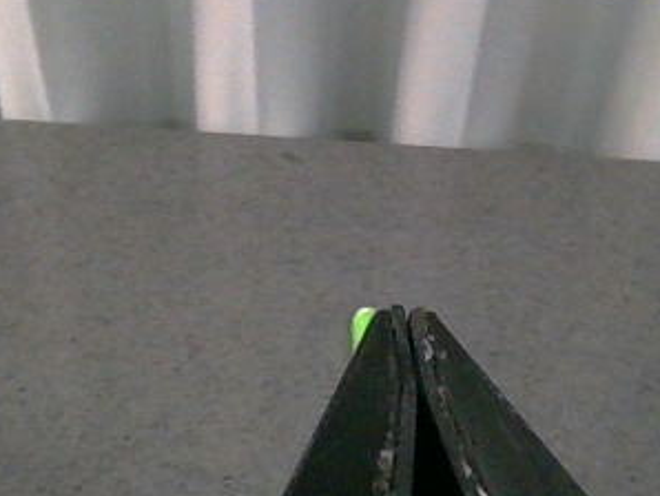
Question: Give the 3D distance separating the spot at (472,173) and the spot at (178,430).
Answer: approximately 30.1 cm

Question: What distance is there between the spot at (461,222) and the spot at (118,83)?
Answer: approximately 28.2 cm

Question: If I drew a straight line from the spot at (658,100) to the spot at (444,138), how long would it be?
Answer: approximately 15.6 cm

Question: Tell me the distance from the viewpoint to the spot at (545,49).
Answer: approximately 62.8 cm

Question: Given the spot at (178,430) and the spot at (472,173), return the one closer to the camera.
Answer: the spot at (178,430)

Question: How far away does the spot at (461,222) sit from the point where this was shot?
Answer: approximately 58.6 cm

Question: distance from camera to the spot at (444,138)?
Answer: approximately 64.7 cm

